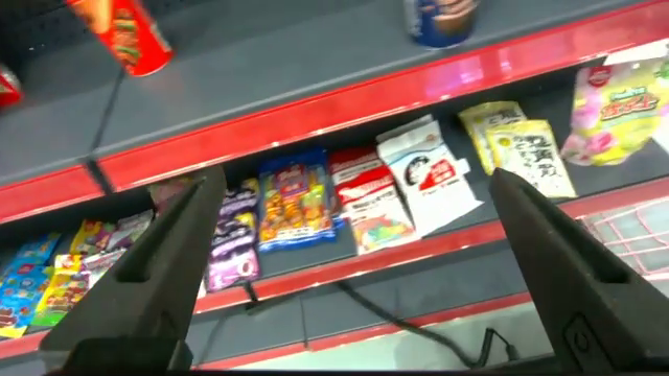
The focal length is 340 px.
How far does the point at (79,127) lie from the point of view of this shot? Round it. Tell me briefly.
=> 39 cm, roughly.
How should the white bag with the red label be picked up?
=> Pinch it gently by an edge, without crushing it.
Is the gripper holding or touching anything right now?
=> No, the gripper's jaws are open and don't appear to be holding anything.
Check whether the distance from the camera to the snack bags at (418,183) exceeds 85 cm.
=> nope
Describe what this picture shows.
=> An open black gripper faces dark grey store shelves with red edges, where colorful packaged snacks lie on one shelf and a few cans or canisters stand on the shelf above.
